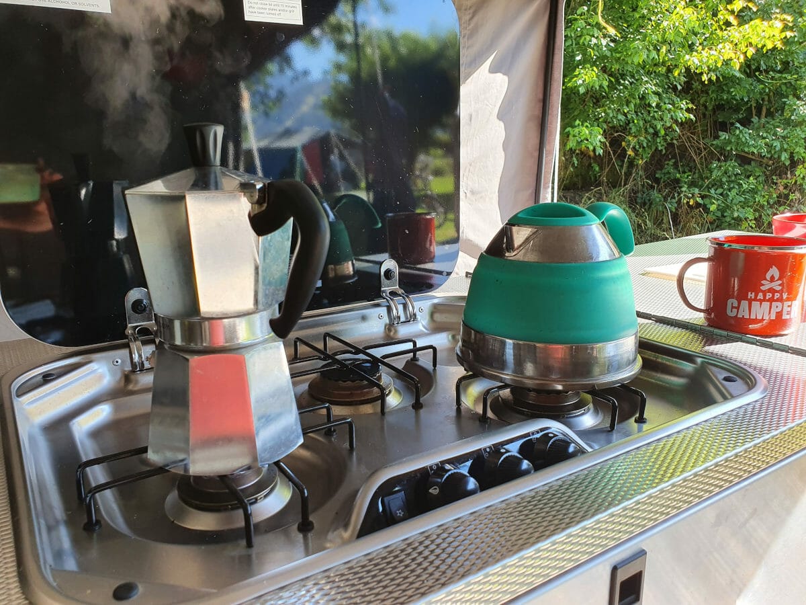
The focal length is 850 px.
What's the distance to the green collapsible kettle near [555, 301] from the camera position, in m?
=> Roughly 0.809 metres
From where this photo was taken, how far away is the kettle lid, in m?
=> Roughly 0.865 metres
Find the distance between point [754, 432] and the camera. [m]
=> Roughly 0.780 metres
what is distance of point [632, 503] to the camera
[m]
=> Roughly 0.673 metres
Quick one: depth of point [60, 309], in m?
=> Roughly 0.986 metres
